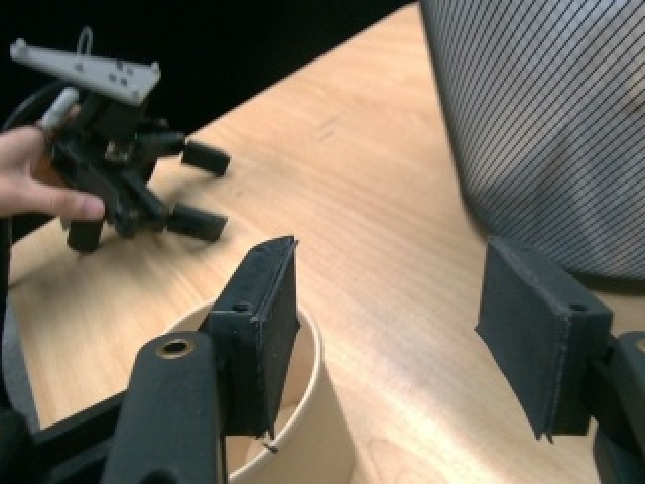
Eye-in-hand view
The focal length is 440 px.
[request] distance camera the spot at 198,77
Tell me briefly.
[reply] The camera is 133.6 cm from the spot at 198,77.
[request] Please compute the straight-line distance between the spot at 158,353 and the spot at 369,378. Tell me briefly.
[reply] Around 17.6 cm, point to point.
[request] I'm wondering how far the spot at 307,115 is from the spot at 244,382. Tell me briefly.
[reply] ~41.9 cm
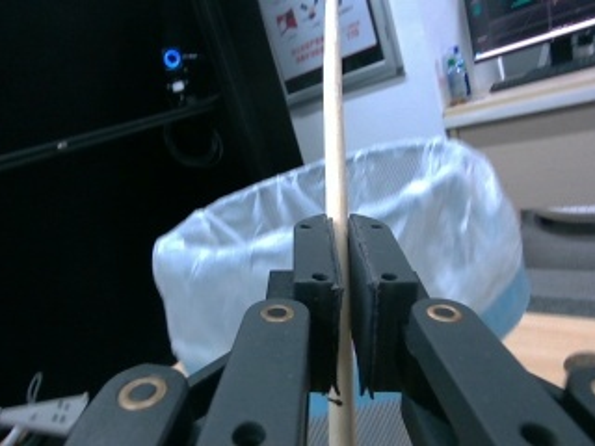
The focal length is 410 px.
[request] distance camera the spot at 478,134
Tell me briefly.
[reply] The camera is 145.2 cm from the spot at 478,134.
[request] Please compute the straight-line distance between the spot at 478,134 and the spot at 514,268. Tell me briefly.
[reply] Around 138.2 cm, point to point.
[request] I'm wondering how far the spot at 211,352 is from the spot at 389,223. Tell me briefly.
[reply] ~13.2 cm
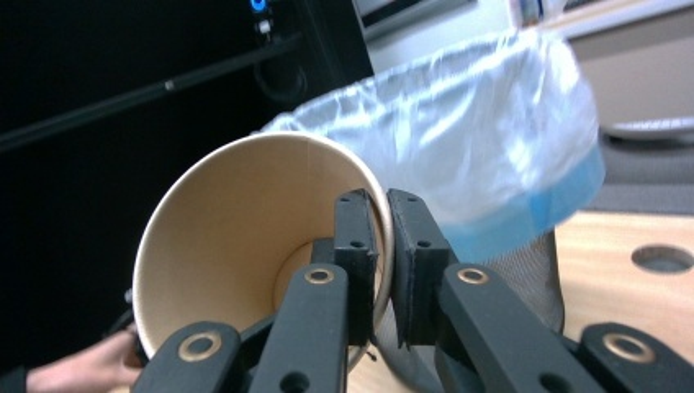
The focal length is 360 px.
[request] distance camera the spot at 172,298
Tell me briefly.
[reply] The camera is 12.7 cm from the spot at 172,298.
[request] Please compute the straight-line distance between the spot at 205,71 and the spot at 172,298. Tell me briefly.
[reply] Around 143.7 cm, point to point.
[request] I'm wondering how far the spot at 118,79 is from the spot at 671,133. Tell me briefly.
[reply] ~226.7 cm
